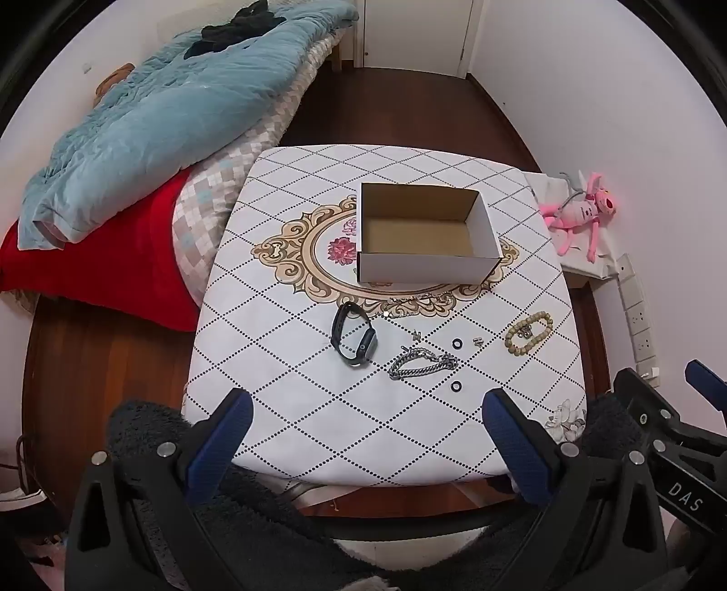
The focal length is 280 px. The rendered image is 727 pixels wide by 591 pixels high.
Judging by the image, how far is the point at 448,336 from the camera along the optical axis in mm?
344

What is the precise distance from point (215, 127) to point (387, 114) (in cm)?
124.2

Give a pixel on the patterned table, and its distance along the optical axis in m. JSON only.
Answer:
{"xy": [317, 409], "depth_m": 0.305}

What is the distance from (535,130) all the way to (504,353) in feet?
4.471

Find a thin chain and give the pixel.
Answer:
[420, 301]

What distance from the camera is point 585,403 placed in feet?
1.011

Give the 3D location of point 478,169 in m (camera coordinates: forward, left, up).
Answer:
(0.478, -0.226, 0.279)

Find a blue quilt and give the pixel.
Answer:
[150,122]

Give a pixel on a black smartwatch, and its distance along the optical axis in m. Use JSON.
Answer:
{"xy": [355, 334], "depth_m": 0.343}

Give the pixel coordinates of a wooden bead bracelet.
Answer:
(529, 336)

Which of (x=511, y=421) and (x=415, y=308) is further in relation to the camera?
(x=415, y=308)

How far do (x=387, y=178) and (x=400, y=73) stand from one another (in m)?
2.015

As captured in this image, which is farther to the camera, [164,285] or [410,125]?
[410,125]

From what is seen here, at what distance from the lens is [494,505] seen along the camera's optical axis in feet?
1.017

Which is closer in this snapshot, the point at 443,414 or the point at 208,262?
the point at 443,414

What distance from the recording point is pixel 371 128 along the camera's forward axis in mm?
1222

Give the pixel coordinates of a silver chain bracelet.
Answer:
(422, 363)

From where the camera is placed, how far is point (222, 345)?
0.329m

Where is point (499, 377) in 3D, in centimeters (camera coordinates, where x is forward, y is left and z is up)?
(32.4, -17.3, -8.8)

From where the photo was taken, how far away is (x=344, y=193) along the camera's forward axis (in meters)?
0.435

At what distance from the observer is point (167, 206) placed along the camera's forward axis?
361 mm

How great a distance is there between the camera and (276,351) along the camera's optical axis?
0.330 m

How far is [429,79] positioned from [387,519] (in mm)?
2474
